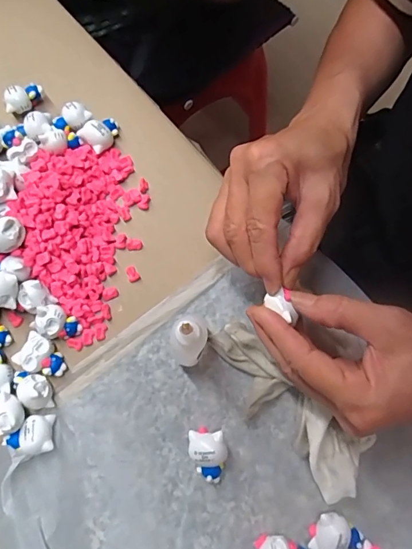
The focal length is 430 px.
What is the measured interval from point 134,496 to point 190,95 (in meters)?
0.549

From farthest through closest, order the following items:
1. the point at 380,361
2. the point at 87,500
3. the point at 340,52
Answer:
1. the point at 340,52
2. the point at 87,500
3. the point at 380,361

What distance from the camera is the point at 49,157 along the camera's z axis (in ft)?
1.128

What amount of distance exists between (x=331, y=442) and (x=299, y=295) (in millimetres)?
104

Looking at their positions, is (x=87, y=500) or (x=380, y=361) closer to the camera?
(x=380, y=361)

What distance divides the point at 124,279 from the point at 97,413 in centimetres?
10.0

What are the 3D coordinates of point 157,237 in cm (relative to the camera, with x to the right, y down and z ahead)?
(-3.9, -3.0, 34.2)

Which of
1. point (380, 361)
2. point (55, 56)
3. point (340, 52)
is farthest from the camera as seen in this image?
point (55, 56)

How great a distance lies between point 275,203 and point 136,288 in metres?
0.137

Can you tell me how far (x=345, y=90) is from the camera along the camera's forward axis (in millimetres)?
302

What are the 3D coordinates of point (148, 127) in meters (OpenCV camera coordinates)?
(-0.050, -0.127, 0.368)

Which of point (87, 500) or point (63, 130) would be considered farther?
point (63, 130)

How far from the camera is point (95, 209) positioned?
0.338 metres

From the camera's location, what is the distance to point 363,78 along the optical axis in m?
0.312

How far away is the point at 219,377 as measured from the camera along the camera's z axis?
318 millimetres

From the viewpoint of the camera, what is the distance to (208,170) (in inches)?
14.09

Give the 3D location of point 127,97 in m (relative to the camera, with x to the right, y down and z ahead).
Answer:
(-0.069, -0.156, 0.373)

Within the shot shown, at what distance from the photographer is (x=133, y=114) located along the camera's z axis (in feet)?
1.214

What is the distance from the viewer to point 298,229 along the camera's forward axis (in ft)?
0.847

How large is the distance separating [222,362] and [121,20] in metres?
0.402

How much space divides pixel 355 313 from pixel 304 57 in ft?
5.001

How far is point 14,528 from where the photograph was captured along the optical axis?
0.927 ft
